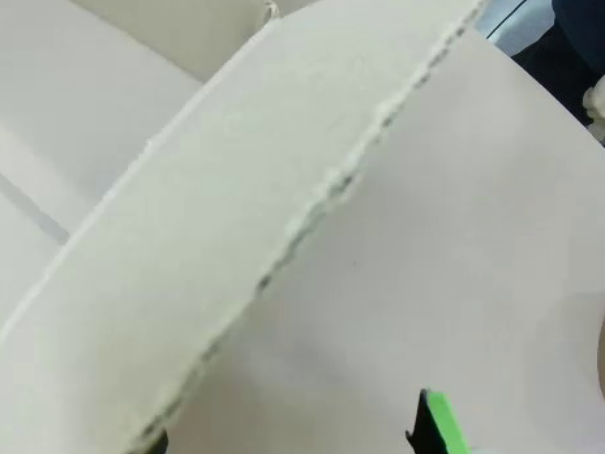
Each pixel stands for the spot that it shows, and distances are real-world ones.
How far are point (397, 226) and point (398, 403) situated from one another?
0.107 meters

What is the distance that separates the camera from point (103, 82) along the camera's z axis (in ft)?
0.883

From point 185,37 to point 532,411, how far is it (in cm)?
32.1

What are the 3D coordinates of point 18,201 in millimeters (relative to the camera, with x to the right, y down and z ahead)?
(-168, -18, 242)

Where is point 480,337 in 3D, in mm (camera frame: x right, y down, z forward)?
(114, 68, 277)

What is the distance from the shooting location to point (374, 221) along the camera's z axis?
282 millimetres

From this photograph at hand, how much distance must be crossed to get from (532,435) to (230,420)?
0.663 ft

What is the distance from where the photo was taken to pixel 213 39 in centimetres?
23.7

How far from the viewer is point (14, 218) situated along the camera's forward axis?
23.9 centimetres

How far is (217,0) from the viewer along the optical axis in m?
0.207

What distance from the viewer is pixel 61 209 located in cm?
24.5

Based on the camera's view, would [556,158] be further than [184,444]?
Yes

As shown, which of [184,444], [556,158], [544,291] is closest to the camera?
[184,444]

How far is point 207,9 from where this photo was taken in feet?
0.712

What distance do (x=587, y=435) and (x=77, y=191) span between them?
1.260 ft

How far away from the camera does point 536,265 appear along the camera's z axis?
29.8 centimetres

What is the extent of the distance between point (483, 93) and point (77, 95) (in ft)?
0.929

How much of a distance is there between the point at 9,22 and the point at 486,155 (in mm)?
354

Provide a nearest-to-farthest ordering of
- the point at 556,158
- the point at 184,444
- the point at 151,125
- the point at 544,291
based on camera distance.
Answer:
the point at 184,444 → the point at 151,125 → the point at 544,291 → the point at 556,158

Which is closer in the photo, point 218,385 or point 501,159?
point 218,385

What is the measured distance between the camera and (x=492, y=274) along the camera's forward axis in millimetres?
289

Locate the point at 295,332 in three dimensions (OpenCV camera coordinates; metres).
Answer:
(-0.004, 0.058, 0.256)

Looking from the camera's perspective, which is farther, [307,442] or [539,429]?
[539,429]
